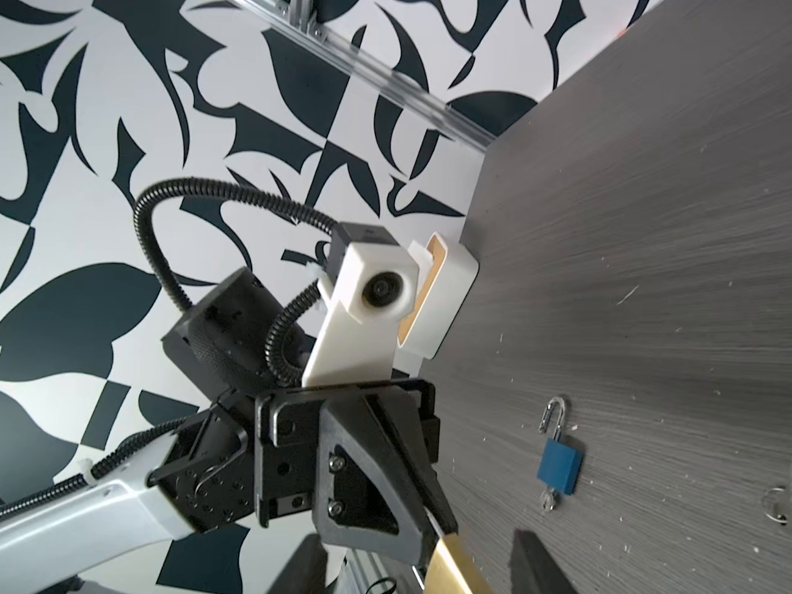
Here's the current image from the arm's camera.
The distance from the fingertips to the blue padlock is 0.281 m.
